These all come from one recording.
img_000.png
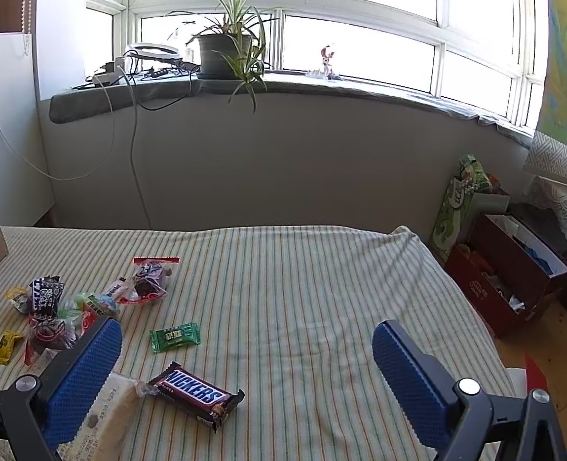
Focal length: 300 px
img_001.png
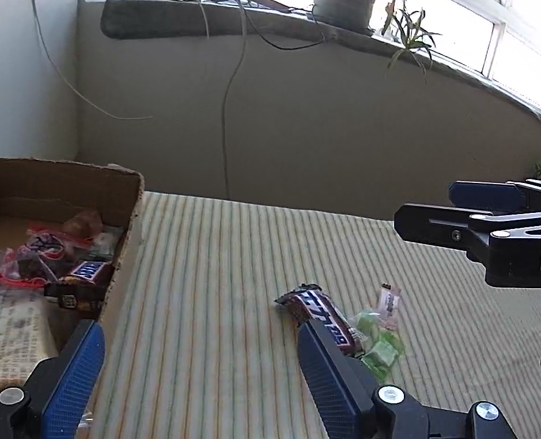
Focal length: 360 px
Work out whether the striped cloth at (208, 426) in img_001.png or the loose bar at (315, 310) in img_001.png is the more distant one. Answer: The loose bar.
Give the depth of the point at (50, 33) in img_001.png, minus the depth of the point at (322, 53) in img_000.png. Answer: -80.9 centimetres.
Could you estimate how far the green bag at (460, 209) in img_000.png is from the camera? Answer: About 78.0 centimetres.
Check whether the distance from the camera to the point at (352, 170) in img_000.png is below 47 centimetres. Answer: No.
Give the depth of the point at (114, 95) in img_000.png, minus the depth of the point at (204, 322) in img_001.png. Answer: 35.1 centimetres.
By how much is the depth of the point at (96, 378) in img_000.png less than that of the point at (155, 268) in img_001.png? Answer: 20.2 centimetres.
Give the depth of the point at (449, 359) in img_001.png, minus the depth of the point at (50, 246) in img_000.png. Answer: -8.1 centimetres.
